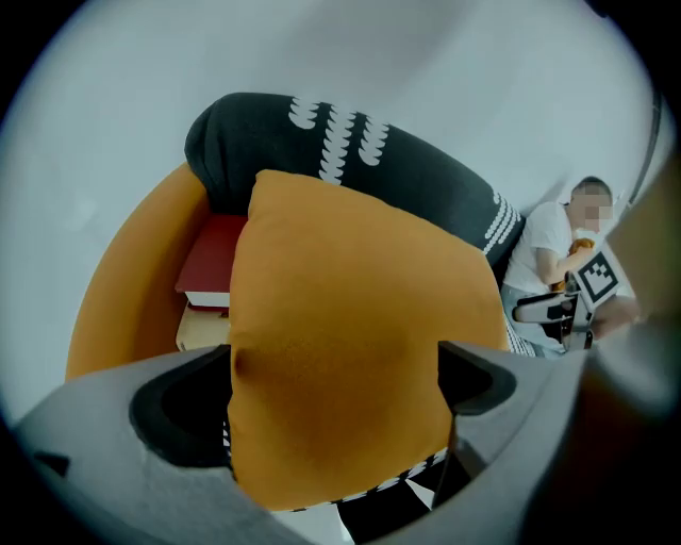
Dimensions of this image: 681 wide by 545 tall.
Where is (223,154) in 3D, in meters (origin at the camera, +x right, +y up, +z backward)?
(-0.197, 0.194, -0.199)

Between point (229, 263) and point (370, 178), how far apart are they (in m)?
0.286

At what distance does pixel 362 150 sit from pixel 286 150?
0.134 metres

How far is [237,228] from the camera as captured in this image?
23.2 centimetres

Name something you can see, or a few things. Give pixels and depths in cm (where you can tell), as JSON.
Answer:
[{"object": "pillow", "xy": [341, 351]}, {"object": "red book", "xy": [213, 265], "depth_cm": 17.7}]

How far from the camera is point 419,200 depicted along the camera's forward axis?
1.107ft

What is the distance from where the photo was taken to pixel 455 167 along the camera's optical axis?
31.5cm

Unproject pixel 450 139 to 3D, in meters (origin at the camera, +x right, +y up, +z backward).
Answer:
(0.266, 0.317, -0.281)

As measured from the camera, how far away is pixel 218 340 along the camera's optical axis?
6.80 inches

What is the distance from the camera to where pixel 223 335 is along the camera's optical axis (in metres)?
0.179

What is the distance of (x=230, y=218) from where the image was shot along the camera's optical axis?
24.1cm

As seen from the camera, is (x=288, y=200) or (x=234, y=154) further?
(x=234, y=154)

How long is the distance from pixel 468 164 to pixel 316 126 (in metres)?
0.420

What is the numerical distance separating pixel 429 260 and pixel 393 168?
0.725 ft

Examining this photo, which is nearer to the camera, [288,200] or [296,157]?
[288,200]

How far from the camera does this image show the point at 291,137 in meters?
0.216

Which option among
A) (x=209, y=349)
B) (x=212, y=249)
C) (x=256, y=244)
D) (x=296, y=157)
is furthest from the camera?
(x=296, y=157)

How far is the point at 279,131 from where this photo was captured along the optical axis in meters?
0.206
